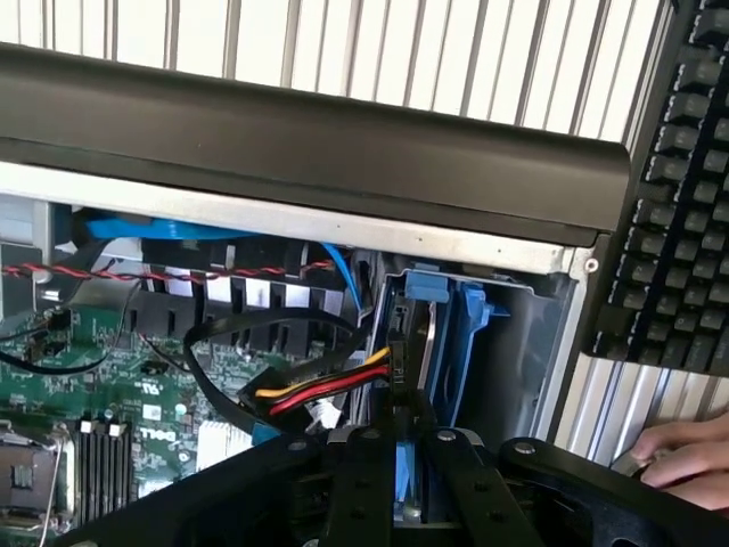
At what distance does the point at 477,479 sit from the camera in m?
0.087

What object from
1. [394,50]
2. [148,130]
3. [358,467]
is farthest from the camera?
[394,50]

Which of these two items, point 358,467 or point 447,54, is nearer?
point 358,467

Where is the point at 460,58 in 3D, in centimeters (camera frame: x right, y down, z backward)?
(6.6, -15.1, -30.5)

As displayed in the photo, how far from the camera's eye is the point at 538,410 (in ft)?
0.594

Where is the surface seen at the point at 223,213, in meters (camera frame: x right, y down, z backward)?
(-0.048, -0.022, -0.153)

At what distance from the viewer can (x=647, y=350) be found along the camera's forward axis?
1.016 ft

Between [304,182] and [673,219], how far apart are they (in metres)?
0.268

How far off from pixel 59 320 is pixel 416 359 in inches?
10.67

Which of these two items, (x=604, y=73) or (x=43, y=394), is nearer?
(x=604, y=73)

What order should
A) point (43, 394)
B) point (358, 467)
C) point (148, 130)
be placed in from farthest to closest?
point (43, 394), point (148, 130), point (358, 467)

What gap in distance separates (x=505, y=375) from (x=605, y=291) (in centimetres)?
14.6

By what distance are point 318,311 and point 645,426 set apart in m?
0.308

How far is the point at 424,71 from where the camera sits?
1.007ft

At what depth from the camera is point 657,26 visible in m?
0.299

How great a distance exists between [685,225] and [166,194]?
12.17 inches

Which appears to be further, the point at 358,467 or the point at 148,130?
the point at 148,130

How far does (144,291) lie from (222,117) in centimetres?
13.0

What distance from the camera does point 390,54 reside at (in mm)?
304

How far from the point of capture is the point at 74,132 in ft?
0.477

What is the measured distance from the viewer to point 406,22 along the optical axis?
0.986 feet

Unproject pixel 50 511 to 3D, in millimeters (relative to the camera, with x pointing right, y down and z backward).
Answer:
(-249, 185, -351)

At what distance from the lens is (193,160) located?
0.147 meters
